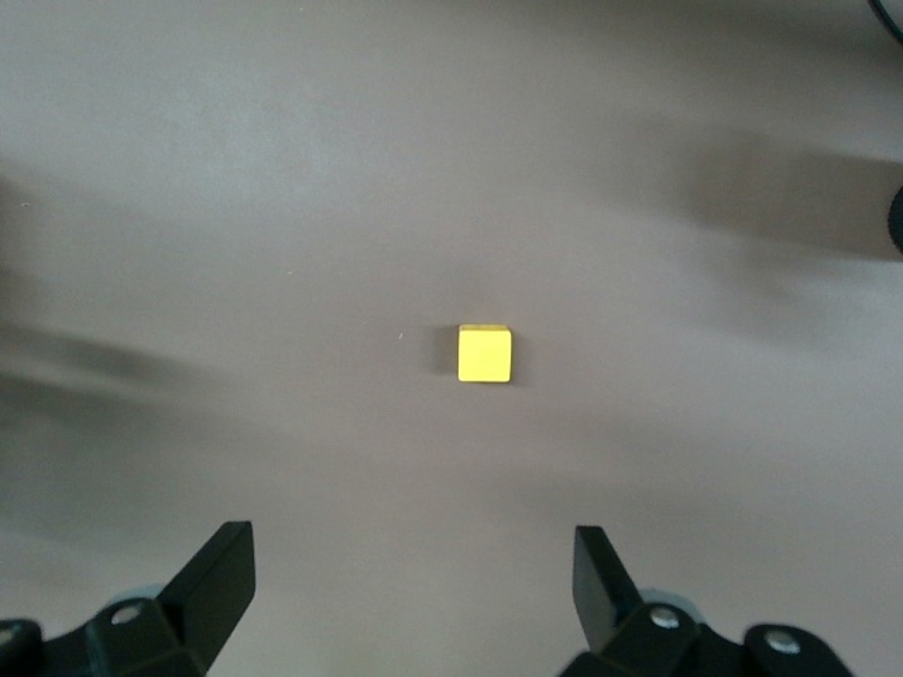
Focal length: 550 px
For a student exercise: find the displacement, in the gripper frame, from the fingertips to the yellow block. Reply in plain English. Head 4.2 cm to the right, 0.6 cm up and 35.8 cm forward.
